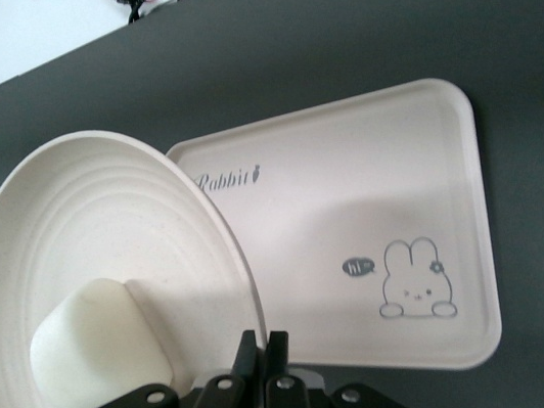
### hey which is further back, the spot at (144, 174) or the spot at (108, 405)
the spot at (144, 174)

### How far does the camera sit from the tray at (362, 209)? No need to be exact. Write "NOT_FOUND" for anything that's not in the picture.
About 0.33 m.

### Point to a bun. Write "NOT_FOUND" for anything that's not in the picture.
(97, 347)

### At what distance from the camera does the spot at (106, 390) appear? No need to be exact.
It's roughly 0.16 m from the lens.

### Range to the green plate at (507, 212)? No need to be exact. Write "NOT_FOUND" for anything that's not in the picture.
NOT_FOUND

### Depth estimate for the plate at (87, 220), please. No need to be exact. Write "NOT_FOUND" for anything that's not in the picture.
Maybe 0.20 m.

